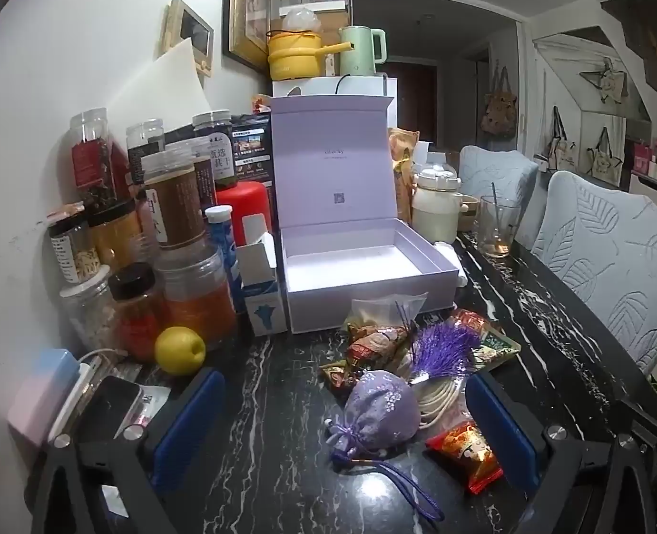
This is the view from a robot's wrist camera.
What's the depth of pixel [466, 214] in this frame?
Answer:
0.610 m
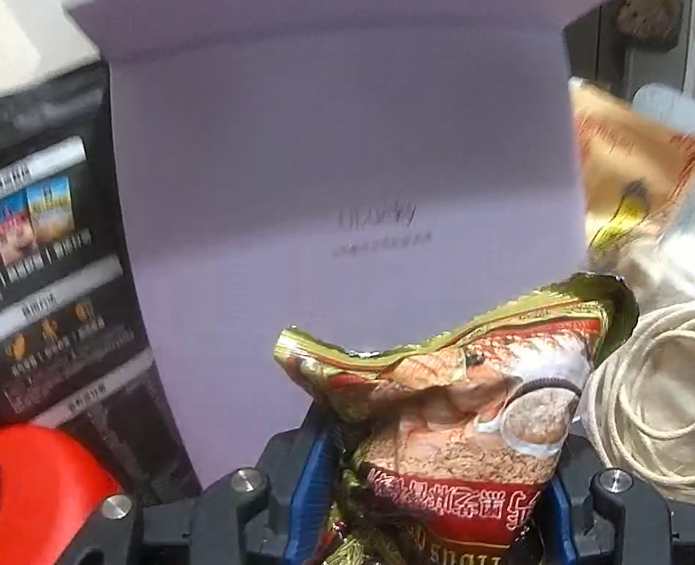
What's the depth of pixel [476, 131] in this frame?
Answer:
0.191 m
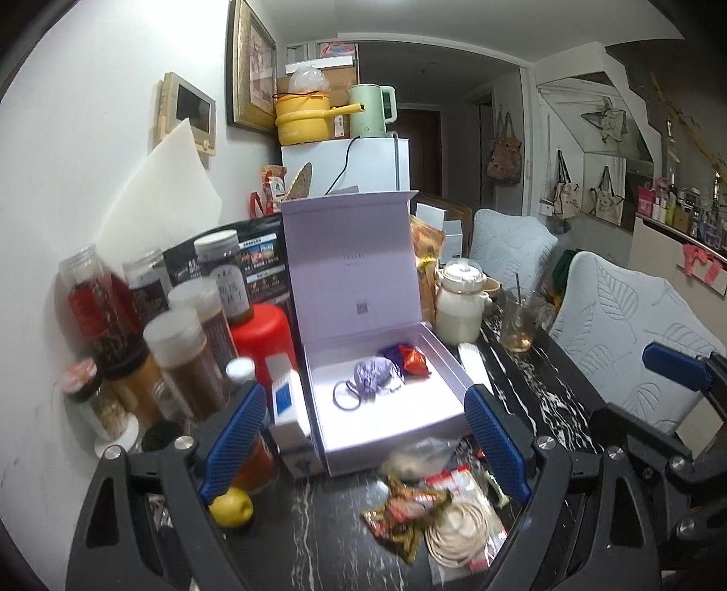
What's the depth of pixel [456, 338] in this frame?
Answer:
0.513 m
